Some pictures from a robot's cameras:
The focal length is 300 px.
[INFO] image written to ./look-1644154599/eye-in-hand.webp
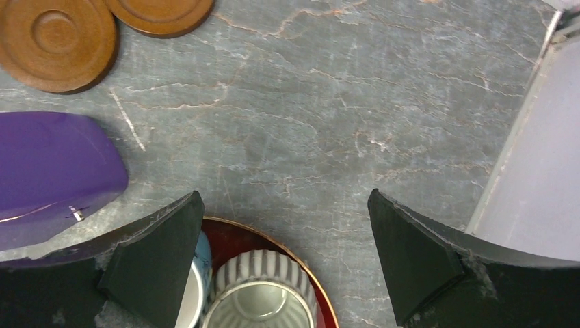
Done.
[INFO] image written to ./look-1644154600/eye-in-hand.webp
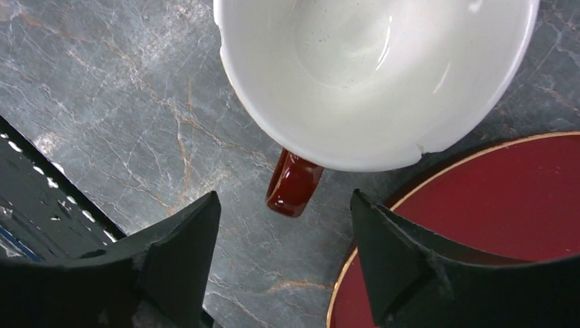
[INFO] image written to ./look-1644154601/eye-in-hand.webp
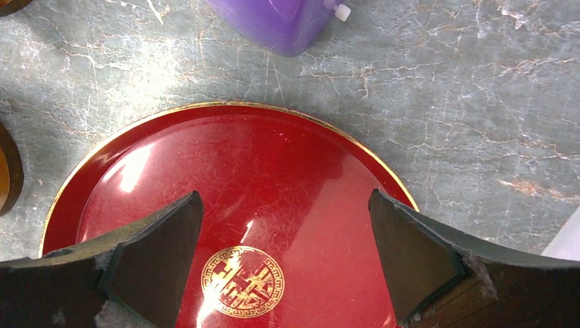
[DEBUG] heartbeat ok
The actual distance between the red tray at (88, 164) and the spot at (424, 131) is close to 23.9 cm.
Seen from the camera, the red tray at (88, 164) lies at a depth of 20.0 cm.
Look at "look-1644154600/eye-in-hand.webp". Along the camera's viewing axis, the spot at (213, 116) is 20.0 cm out.
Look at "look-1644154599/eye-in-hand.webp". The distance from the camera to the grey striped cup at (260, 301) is 29.5 cm.
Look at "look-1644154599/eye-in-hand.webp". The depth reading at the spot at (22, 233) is 22.4 cm.
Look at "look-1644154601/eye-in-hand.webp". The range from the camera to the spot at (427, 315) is 8.9 cm.
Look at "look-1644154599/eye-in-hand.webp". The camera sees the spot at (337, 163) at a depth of 31.0 cm.
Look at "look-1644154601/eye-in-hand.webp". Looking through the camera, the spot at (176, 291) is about 11.6 cm away.
